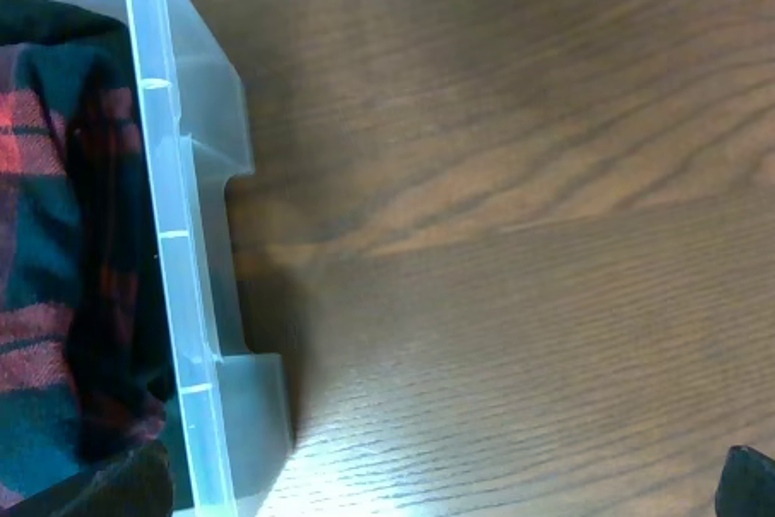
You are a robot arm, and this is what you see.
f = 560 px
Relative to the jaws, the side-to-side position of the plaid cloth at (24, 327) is 11.9 cm to the left.
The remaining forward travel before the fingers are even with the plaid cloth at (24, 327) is 6.4 cm.
